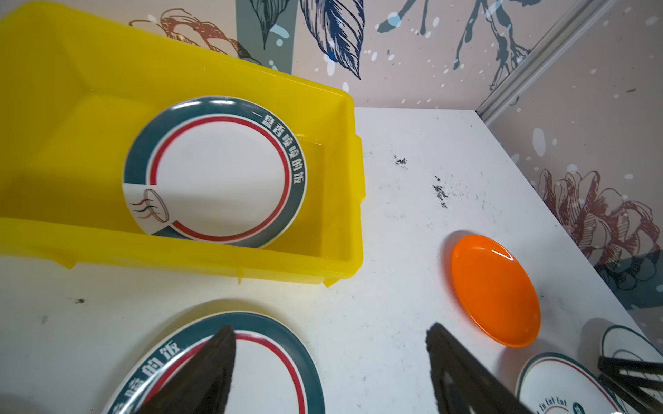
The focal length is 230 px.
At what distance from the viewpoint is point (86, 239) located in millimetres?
158

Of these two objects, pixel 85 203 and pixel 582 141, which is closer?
pixel 85 203

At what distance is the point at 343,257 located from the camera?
0.746 feet

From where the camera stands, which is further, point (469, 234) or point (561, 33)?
point (561, 33)

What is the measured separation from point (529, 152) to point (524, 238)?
26.9cm

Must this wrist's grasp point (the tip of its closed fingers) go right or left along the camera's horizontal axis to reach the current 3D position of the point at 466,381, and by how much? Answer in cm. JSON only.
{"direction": "right", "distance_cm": 4.1}

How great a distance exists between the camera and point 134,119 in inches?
12.46

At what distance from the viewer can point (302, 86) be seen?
318 mm

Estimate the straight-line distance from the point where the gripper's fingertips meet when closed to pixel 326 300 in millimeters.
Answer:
197

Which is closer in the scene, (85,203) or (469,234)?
(85,203)

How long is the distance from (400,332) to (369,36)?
0.44m

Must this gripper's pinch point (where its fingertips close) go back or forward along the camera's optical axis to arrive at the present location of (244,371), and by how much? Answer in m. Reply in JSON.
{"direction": "forward", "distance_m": 0.127}

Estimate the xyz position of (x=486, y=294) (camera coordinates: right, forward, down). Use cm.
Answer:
(23.8, 35.5, 13.2)

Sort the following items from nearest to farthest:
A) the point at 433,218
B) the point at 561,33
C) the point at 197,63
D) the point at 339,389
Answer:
the point at 339,389 < the point at 197,63 < the point at 433,218 < the point at 561,33

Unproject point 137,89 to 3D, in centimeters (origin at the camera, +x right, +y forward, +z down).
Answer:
(-25.4, 30.7, -13.9)

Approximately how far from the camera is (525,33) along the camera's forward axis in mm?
498

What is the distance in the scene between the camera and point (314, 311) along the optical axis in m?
0.27

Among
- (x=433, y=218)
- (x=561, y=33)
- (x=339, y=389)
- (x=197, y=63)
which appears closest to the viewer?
(x=339, y=389)

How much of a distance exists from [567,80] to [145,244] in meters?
0.79

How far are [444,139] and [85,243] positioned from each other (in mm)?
583

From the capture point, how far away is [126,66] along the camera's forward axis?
28.5 centimetres

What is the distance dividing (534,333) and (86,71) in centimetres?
67.0

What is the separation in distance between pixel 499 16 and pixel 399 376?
60.6 cm

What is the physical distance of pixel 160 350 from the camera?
0.663 ft

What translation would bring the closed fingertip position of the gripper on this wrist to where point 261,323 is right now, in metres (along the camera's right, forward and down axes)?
(-0.069, 0.141, 0.063)

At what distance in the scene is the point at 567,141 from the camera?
52.2 cm

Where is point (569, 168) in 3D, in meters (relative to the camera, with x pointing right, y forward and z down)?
(0.539, 0.524, -0.071)
